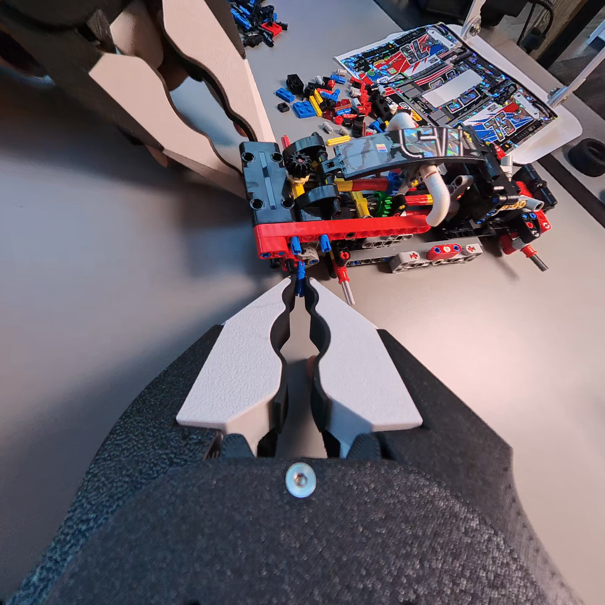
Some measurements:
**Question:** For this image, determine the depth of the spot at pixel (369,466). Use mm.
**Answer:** Approximately 52 mm.

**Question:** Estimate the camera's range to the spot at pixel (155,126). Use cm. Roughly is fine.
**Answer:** Approximately 14 cm.

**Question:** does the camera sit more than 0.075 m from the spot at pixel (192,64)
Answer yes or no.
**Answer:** Yes.

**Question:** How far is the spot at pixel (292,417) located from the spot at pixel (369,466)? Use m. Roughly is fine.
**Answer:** Approximately 0.10 m.

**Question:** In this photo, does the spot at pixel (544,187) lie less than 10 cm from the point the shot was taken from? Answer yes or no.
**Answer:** No.

